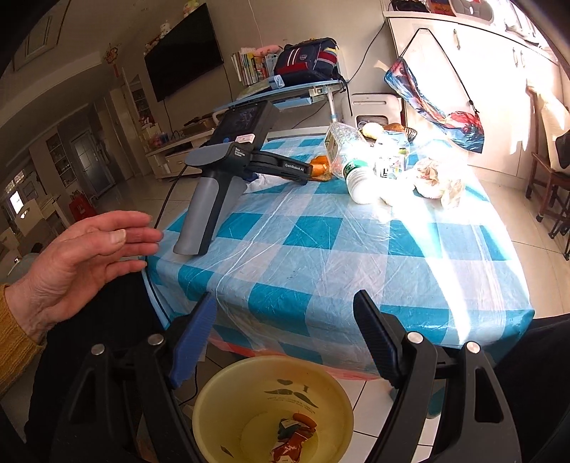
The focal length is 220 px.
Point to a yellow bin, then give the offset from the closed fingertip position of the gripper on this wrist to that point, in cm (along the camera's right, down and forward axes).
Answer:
[228,398], offset (-9.8, 23.6, 16.3)

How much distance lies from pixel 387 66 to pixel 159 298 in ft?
5.20

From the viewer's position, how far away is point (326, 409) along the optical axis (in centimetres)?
28.6

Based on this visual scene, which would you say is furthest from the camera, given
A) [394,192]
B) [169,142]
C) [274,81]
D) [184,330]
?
[169,142]

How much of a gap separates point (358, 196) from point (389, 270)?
110mm

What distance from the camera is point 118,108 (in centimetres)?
246.6

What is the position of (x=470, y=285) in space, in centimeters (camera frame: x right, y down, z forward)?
(14.9, 3.8, 12.6)

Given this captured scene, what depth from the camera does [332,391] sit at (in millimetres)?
258

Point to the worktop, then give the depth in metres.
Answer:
(320,256), 0.204 metres

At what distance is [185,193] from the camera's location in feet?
5.72

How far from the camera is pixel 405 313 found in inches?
5.25

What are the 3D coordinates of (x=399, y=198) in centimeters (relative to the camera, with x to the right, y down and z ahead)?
(14.4, -5.1, 24.6)

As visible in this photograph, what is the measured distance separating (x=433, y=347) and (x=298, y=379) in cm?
31.6

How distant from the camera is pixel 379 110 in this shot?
997 mm

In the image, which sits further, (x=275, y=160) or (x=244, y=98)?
(x=244, y=98)

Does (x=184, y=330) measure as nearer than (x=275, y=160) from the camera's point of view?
Yes

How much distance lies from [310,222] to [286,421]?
431 millimetres

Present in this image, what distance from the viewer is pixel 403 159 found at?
25.7 centimetres

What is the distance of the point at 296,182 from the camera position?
0.35 metres
